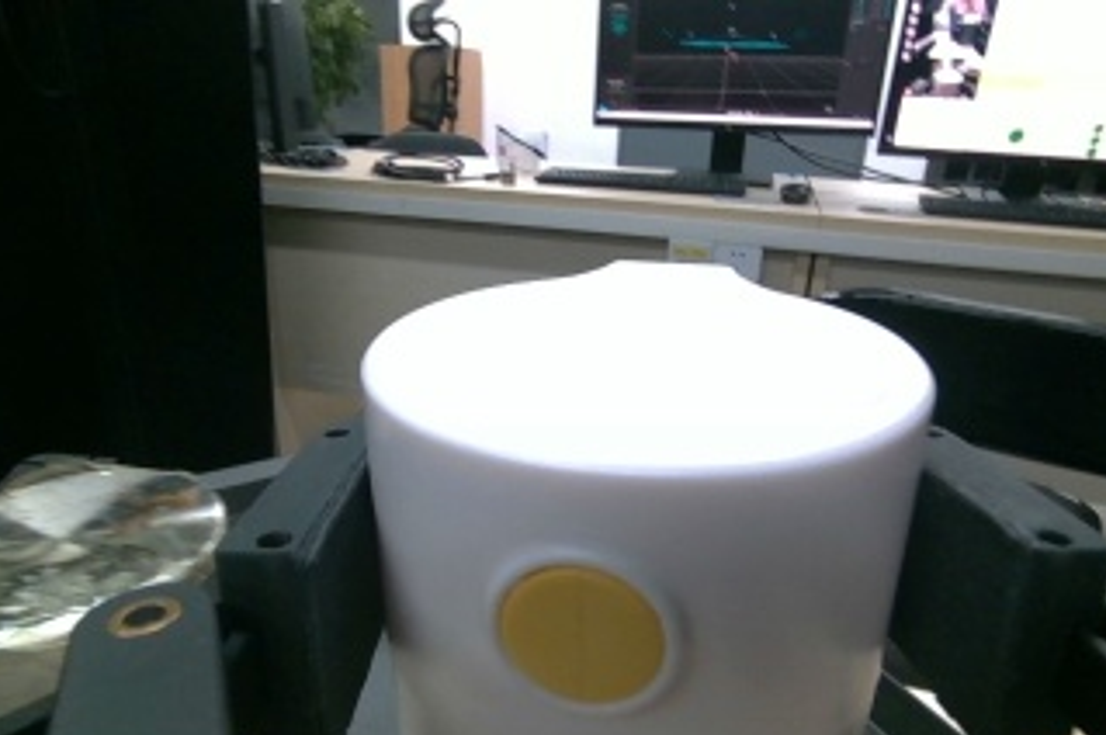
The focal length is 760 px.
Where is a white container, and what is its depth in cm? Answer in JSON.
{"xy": [646, 424], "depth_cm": 6.5}
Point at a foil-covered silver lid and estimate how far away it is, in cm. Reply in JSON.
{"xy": [91, 528], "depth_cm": 13.6}
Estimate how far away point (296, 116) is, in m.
2.006
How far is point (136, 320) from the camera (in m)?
1.437
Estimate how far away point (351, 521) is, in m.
0.082
